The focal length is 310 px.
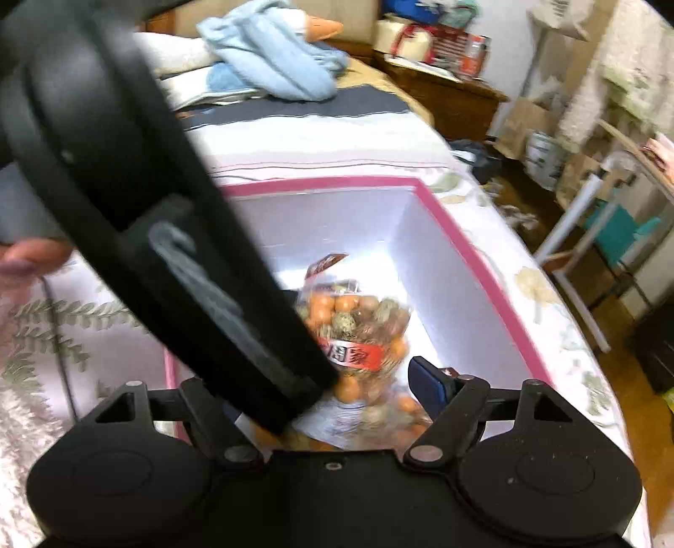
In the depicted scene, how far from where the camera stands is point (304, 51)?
54.7 centimetres

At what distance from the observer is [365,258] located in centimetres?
34.6

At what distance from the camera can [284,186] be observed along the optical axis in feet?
0.780

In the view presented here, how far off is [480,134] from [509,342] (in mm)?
1046

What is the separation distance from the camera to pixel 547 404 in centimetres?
7.3

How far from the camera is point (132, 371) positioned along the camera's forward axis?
234 mm

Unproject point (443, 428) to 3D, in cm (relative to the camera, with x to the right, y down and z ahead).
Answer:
(2.6, 3.2, 6.6)

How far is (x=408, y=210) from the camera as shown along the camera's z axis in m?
0.299

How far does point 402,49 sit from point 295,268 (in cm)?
92.3

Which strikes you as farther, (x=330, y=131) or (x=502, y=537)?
(x=330, y=131)

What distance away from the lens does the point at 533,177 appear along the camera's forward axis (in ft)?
3.886

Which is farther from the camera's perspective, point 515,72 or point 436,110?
point 515,72

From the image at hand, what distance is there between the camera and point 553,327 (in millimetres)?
337

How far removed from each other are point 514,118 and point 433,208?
1460mm

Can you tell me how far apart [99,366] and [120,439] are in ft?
0.809

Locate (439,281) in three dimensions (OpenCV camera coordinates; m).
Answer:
(0.097, -0.010, 0.275)

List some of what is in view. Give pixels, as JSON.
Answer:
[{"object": "orange-red band", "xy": [353, 352]}]

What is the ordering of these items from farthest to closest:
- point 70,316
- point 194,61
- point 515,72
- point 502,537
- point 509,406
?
point 515,72 > point 194,61 > point 70,316 > point 509,406 > point 502,537
